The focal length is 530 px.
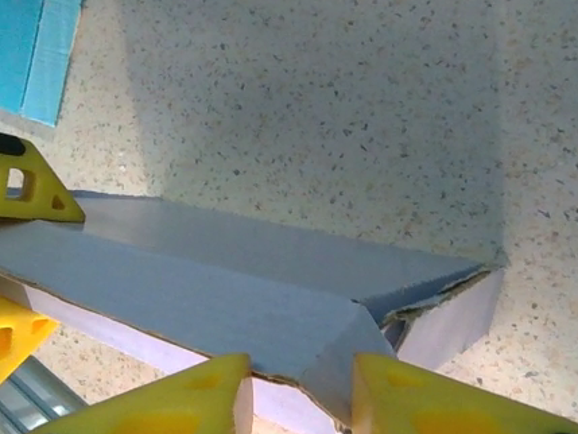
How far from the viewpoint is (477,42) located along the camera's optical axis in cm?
22.5

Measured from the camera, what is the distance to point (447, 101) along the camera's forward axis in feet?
0.763

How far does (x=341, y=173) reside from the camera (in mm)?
262

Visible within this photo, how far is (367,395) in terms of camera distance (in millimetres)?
77

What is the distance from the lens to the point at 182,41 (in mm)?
318

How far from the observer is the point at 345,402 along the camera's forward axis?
95 millimetres

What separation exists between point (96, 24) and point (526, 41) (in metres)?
0.284

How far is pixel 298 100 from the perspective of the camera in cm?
27.5

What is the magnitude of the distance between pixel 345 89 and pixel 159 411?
0.697 feet

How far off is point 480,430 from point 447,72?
0.191m

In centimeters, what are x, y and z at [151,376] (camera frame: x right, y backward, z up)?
(-8.5, -33.5, -9.9)

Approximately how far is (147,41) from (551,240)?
26.3 cm

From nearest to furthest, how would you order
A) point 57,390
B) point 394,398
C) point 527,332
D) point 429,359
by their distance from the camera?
point 394,398 < point 429,359 < point 527,332 < point 57,390

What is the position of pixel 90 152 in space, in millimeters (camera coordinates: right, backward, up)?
(-138, -366, 45)

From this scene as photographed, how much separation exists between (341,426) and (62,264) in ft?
0.279

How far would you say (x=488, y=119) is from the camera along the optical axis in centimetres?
22.4

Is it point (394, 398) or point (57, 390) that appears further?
point (57, 390)

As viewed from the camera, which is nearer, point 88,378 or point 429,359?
point 429,359

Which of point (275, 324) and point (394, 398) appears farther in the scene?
point (275, 324)

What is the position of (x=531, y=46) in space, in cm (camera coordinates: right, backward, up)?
(10.1, -21.4, 7.1)

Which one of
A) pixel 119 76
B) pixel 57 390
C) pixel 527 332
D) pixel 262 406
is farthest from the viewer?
pixel 57 390

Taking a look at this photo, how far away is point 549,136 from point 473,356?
98mm

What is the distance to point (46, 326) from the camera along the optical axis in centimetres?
18.6
